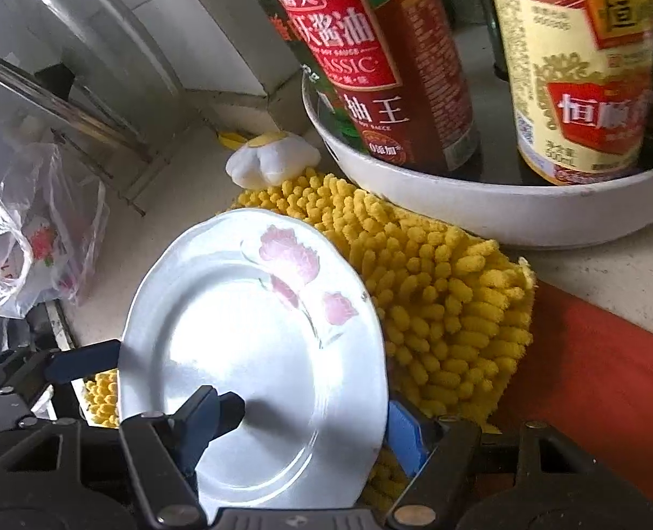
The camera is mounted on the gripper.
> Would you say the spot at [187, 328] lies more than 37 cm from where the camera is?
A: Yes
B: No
B
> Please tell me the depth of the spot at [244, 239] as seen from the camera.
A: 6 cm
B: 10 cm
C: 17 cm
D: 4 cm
C
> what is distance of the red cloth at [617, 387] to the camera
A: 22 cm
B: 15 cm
B
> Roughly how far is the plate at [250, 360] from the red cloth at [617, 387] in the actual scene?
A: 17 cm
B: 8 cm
A
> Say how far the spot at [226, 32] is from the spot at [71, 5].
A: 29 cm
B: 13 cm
B
